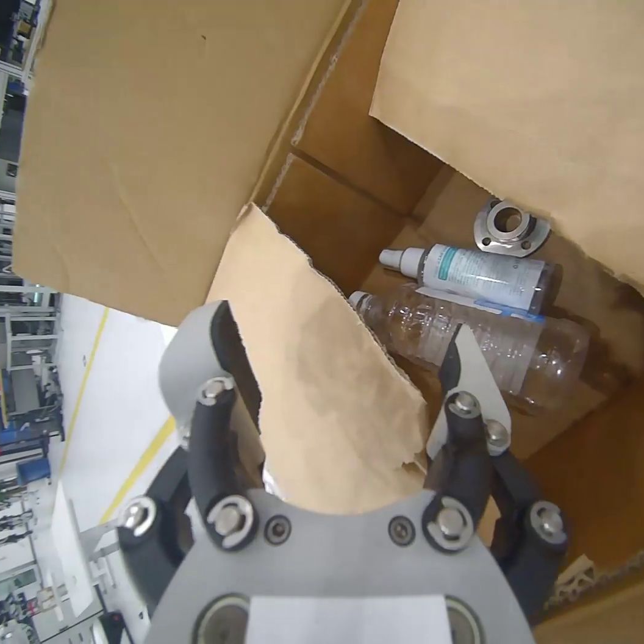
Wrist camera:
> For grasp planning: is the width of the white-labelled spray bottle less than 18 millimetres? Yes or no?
No
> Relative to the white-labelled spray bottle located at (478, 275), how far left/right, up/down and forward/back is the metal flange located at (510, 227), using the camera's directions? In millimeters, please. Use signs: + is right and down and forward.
[35, -43, 15]
